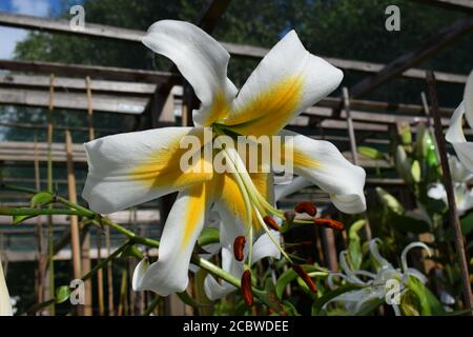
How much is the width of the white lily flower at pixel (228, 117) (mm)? 210 millimeters
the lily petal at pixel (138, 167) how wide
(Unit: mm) 50 millimeters
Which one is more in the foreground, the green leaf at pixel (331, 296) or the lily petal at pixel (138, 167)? the lily petal
